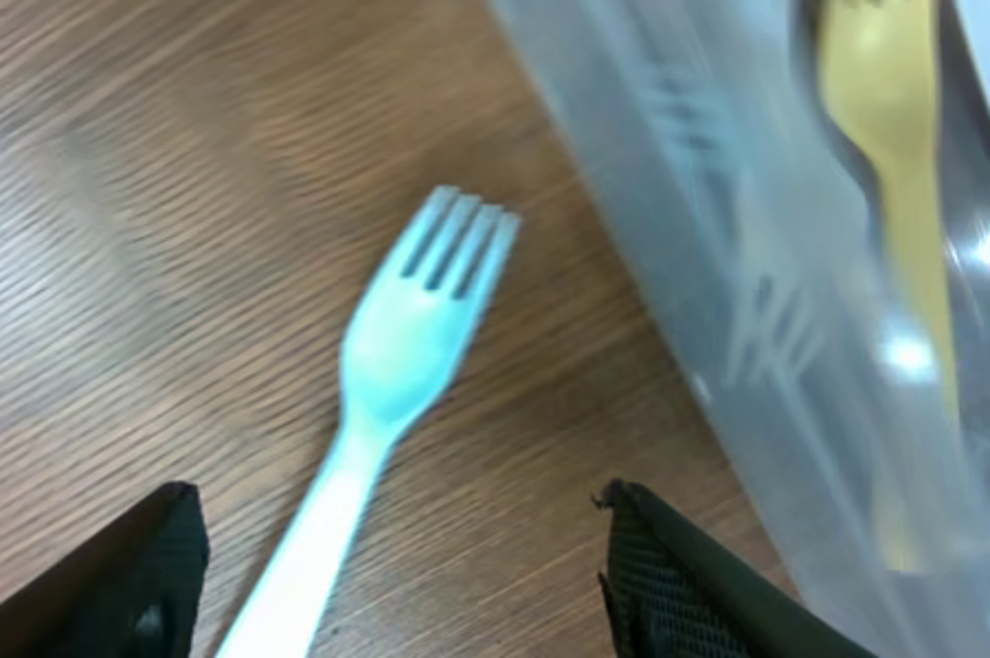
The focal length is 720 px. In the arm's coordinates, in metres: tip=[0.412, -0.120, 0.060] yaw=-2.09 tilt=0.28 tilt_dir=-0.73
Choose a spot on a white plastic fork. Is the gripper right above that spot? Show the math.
White plastic fork: at (424, 299)
Where the gripper would land: (388, 360)
Gap right in the picture ≈ 0.008 m
Gap up in the picture ≈ 0.014 m
Picture right, in the arm's axes = (cos(yaw), sin(yaw)) = (cos(-2.09), sin(-2.09)) = (-0.496, -0.868)
Picture up, in the arm's axes = (-sin(yaw), cos(yaw)) = (0.868, -0.496)
Move = gap right × picture right + gap up × picture up = 0.008 × (-0.496, -0.868) + 0.014 × (0.868, -0.496) = (0.008, -0.014) m
Target = tip + move = (0.412, -0.120) + (0.008, -0.014) = (0.420, -0.134) m
Distance to move = √(0.008² + (-0.014)²) = 0.016 m
Lined up (within 0.02 m)? 0.016 < 0.02, so yes
